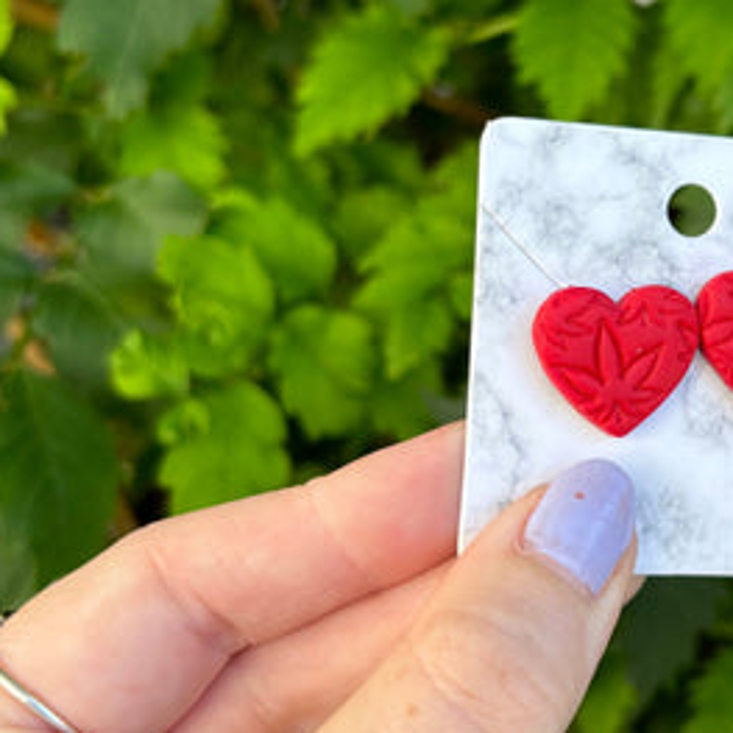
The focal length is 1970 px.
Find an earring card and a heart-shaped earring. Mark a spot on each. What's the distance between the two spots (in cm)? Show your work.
Earring card: pixel (684, 341), depth ≈ 22.9 cm
Heart-shaped earring: pixel (617, 349), depth ≈ 22.5 cm
Offset in the image plane ≈ 0.8 cm
Depth offset = 22.9 − 22.5 = 0.4 cm
Total distance = √(offset in the image plane² + depth offset²) = √(0.8² + 0.4²) = 0.9 cm
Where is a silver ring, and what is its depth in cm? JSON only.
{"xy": [4, 678], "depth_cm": 23.4}
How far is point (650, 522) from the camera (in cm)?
23.1
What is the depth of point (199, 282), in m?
0.287
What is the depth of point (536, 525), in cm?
21.7
